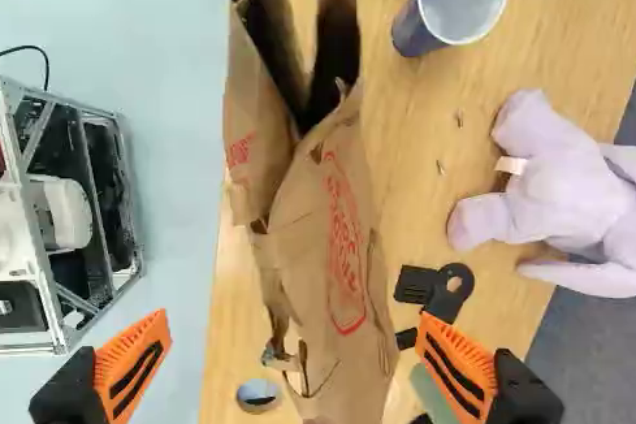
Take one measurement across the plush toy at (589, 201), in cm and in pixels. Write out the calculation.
Actual span ≈ 20.1 cm
Endpoints: (553, 282), (616, 144)
Apparent span = √((616 - 553)² + (282 - 144)²) = 152 px
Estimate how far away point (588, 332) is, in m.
0.52
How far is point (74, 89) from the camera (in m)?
0.95
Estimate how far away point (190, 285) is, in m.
1.22
